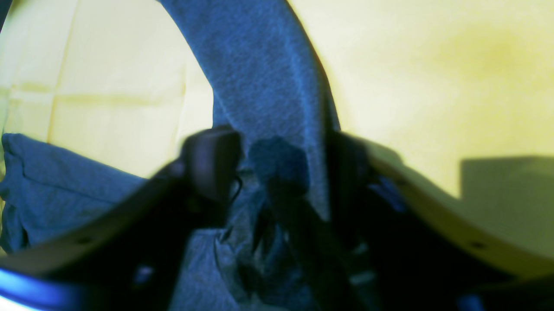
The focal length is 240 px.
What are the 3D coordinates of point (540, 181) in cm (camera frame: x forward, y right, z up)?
(8.8, 10.0, -1.0)

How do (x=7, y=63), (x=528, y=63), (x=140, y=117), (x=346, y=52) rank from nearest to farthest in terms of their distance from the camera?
(x=528, y=63) < (x=346, y=52) < (x=140, y=117) < (x=7, y=63)

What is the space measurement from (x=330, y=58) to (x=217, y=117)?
7.4 cm

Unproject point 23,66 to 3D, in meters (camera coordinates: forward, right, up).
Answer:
(0.366, -0.401, 0.141)

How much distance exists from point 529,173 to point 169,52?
0.237 metres

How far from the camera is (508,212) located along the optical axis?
0.092m

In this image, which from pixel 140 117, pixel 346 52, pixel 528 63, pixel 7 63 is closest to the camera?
pixel 528 63

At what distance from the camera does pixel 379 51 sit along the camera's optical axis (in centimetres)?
12.1

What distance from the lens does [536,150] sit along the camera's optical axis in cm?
9.0

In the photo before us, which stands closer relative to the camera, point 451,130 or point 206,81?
point 451,130

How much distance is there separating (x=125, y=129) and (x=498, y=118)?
0.846 ft

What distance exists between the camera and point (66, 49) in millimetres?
297

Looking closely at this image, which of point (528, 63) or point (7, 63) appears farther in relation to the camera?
point (7, 63)

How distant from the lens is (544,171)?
0.088 metres

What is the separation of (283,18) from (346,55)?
0.042 meters

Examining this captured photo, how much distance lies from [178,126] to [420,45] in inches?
6.48

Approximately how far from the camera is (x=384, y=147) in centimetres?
11.5

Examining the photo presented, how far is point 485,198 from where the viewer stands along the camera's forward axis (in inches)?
3.75

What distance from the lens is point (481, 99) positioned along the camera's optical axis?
9.9 cm

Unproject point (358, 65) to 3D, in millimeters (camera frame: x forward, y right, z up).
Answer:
(125, 43, 48)

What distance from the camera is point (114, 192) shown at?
0.191 m
